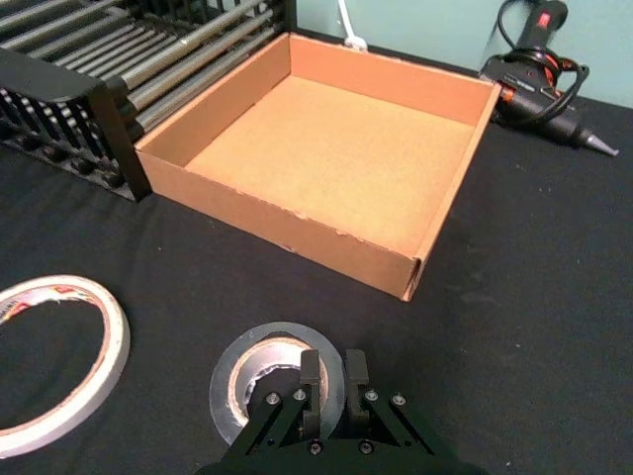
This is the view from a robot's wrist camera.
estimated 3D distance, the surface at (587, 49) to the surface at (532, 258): 24.6 centimeters
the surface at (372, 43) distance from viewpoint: 44.8 centimeters
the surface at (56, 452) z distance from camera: 17.5 centimeters
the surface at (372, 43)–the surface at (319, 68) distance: 11.7 centimeters
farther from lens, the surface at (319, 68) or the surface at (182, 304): the surface at (319, 68)
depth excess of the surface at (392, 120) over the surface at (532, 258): 9.8 centimeters
